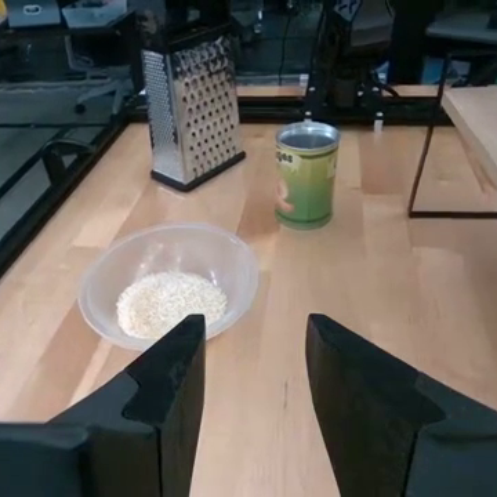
1. Estimate the distance between the fingertips and the green can.
Approx. 40.9cm.
2. does the gripper need to shift right to line up with the bowl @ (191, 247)
(Y/N)
N.
3. In the direction the gripper is pointing, how far off is the bowl?
Approx. 33.0cm.
